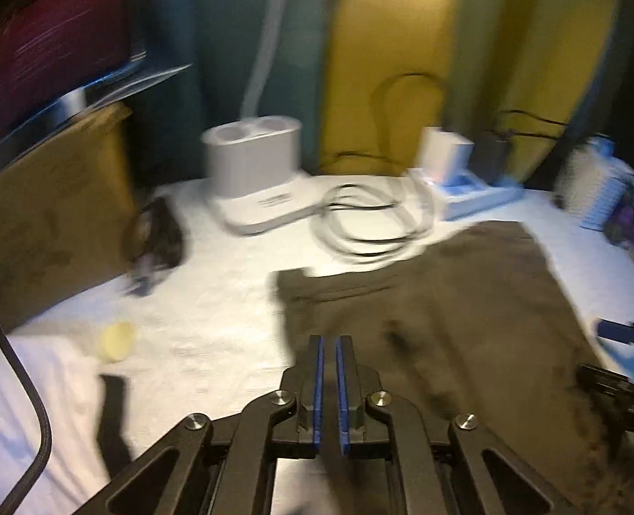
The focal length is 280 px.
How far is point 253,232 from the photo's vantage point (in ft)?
0.773

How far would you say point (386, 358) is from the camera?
5.87 inches

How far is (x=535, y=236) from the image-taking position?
0.275 meters

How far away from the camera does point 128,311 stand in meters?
0.168

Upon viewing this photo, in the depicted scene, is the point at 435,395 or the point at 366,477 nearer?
the point at 366,477

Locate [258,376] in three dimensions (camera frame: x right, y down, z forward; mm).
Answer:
(-36, 70, 150)

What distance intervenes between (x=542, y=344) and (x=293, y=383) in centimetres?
19.6

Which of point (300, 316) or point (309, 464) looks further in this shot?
point (300, 316)

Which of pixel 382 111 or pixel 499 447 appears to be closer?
pixel 499 447

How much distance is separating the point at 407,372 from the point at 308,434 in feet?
0.316

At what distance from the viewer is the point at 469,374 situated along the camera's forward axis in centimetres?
13.9

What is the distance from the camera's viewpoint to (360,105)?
257 millimetres

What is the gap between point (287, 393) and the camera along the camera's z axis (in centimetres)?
7.9

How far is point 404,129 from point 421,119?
0.024m

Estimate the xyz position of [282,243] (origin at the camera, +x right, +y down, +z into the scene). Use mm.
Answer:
(-29, -12, 231)

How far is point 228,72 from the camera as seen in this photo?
0.668 feet

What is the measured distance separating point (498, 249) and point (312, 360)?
0.693ft

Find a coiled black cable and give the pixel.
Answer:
(372,220)
